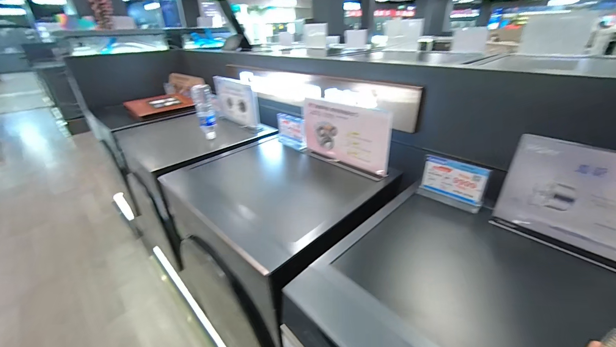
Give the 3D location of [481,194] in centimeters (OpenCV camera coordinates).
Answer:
(43.8, 5.2, 66.3)

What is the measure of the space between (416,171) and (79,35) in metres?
2.535

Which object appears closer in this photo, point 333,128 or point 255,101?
point 333,128

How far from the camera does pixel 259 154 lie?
1334 millimetres

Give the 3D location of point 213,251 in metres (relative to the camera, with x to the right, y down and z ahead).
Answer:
(-0.265, 0.220, 0.739)

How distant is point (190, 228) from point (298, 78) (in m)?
1.005

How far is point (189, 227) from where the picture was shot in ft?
3.499

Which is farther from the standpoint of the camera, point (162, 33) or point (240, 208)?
point (162, 33)

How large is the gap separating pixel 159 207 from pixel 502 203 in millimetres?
1122

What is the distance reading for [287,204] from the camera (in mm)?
1438

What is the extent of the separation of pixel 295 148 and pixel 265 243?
594mm

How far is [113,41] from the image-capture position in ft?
6.523

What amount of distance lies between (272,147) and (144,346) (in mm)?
1397

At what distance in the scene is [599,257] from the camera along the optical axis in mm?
523

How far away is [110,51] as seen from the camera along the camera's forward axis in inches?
76.49

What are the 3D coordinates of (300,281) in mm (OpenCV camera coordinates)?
(-15, 204, 497)

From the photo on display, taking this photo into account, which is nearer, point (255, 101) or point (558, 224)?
point (558, 224)

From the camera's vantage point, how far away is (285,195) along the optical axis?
1428 millimetres

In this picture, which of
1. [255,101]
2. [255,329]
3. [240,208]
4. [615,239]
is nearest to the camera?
[615,239]

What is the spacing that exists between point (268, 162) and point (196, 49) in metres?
1.719

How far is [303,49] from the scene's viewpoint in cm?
207.3

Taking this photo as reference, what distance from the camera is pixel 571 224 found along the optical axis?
544 millimetres

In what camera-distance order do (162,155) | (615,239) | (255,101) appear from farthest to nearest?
(162,155) > (255,101) > (615,239)
